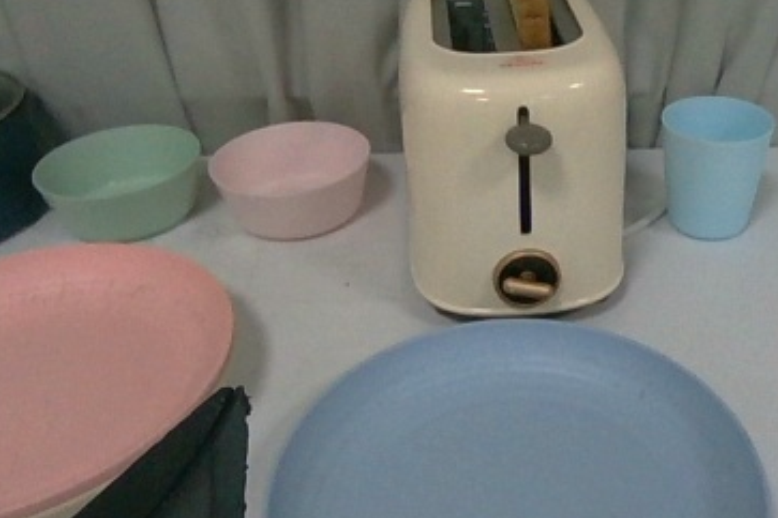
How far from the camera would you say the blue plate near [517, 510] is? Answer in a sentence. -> The blue plate near [517, 510] appears at a camera distance of 394 millimetres.
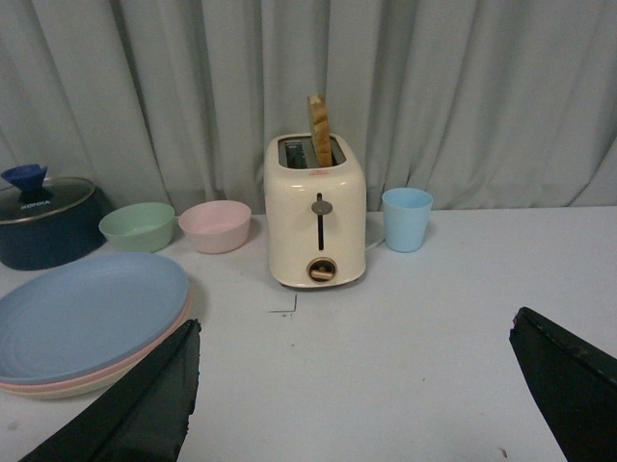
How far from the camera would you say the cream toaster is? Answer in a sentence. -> The cream toaster appears at a camera distance of 437 millimetres.
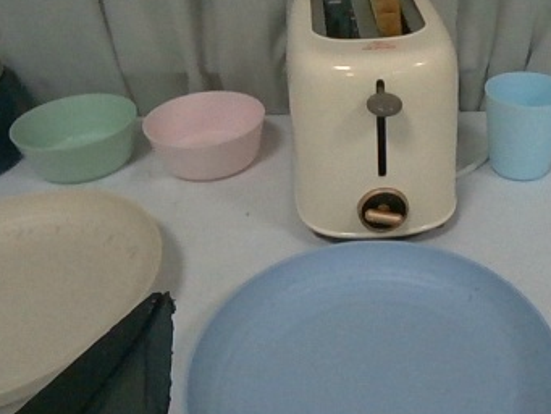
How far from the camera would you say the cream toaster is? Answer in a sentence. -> The cream toaster appears at a camera distance of 442 millimetres.
